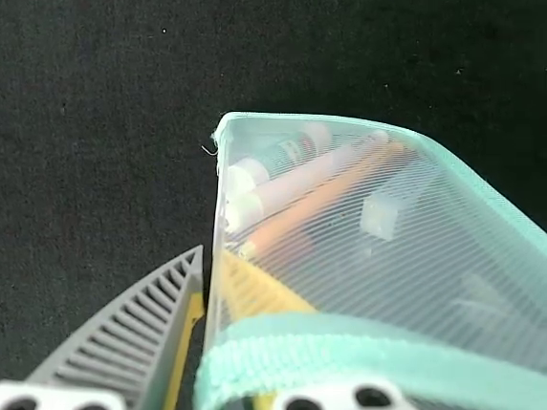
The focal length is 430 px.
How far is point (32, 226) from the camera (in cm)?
25.6
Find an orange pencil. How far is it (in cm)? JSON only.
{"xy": [317, 206], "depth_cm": 20.5}
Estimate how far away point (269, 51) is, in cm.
23.0
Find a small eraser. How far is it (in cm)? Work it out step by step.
Position in the image: (380, 213)
Edge pixels: (361, 210), (396, 220)
Apparent size = √((396 − 361)² + (220 − 210)²) = 36 px
Real size ≈ 1.6 cm
Distance from the camera = focal length × real size ÷ apparent size = 430 × 1.6 ÷ 36 = 19.1 cm
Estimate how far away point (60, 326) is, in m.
0.271
